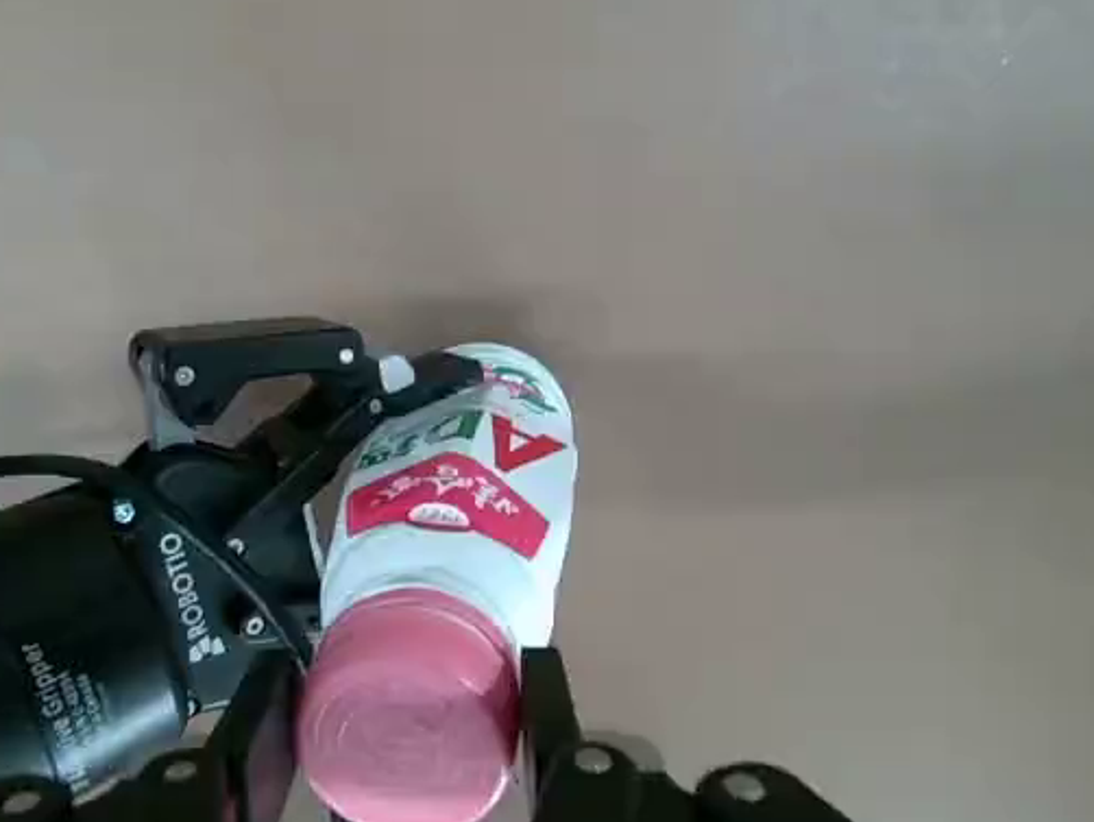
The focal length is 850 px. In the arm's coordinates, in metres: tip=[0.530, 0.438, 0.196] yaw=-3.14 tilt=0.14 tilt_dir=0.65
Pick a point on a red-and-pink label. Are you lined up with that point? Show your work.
Red-and-pink label: pixel (450, 491)
Spot straight below the gripper: (414, 681)
Gap right in the picture ≈ 0.001 m
Gap up in the picture ≈ 0.024 m
Picture right, in the arm's axes = (cos(yaw), sin(yaw)) = (cos(-3.14), sin(-3.14)) = (-1.000, -0.002)
Picture up, in the arm's axes = (-sin(yaw), cos(yaw)) = (0.002, -1.000)
Move = gap right × picture right + gap up × picture up = 0.001 × (-1.000, -0.002) + 0.024 × (0.002, -1.000) = (-0.001, -0.024) m
Goal = tip + move = (0.530, 0.438) + (-0.001, -0.024) = (0.529, 0.414) m
Length of the move = √((-0.001)² + (-0.024)²) = 0.024 m
Lined up (within 0.02 m)? 0.024 ≥ 0.02, so no
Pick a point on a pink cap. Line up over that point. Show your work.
Pink cap: pixel (410, 696)
Spot straight below the gripper: (414, 681)
Gap right in the picture ≈ 0.001 m
Gap up in the picture ≈ 0.005 m
Picture right, in the arm's axes = (cos(yaw), sin(yaw)) = (cos(-3.14), sin(-3.14)) = (-1.000, -0.002)
Picture up, in the arm's axes = (-sin(yaw), cos(yaw)) = (0.002, -1.000)
Move = gap right × picture right + gap up × picture up = 0.001 × (-1.000, -0.002) + 0.005 × (0.002, -1.000) = (-0.001, -0.005) m
Goal = tip + move = (0.530, 0.438) + (-0.001, -0.005) = (0.529, 0.433) m
Length of the move = √((-0.001)² + (-0.005)²) = 0.005 m
Lined up before the move (within 0.02 m)? 0.005 < 0.02, so yes
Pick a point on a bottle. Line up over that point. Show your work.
Bottle: pixel (450, 539)
Spot straight below the gripper: (414, 681)
Gap right in the picture ≈ 0.003 m
Gap up in the picture ≈ 0.019 m
Picture right, in the arm's axes = (cos(yaw), sin(yaw)) = (cos(-3.14), sin(-3.14)) = (-1.000, -0.002)
Picture up, in the arm's axes = (-sin(yaw), cos(yaw)) = (0.002, -1.000)
Move = gap right × picture right + gap up × picture up = 0.003 × (-1.000, -0.002) + 0.019 × (0.002, -1.000) = (-0.003, -0.019) m
Goal = tip + move = (0.530, 0.438) + (-0.003, -0.019) = (0.527, 0.419) m
Length of the move = √((-0.003)² + (-0.019)²) = 0.019 m
Lined up before the move (within 0.02 m)? 0.019 < 0.02, so yes
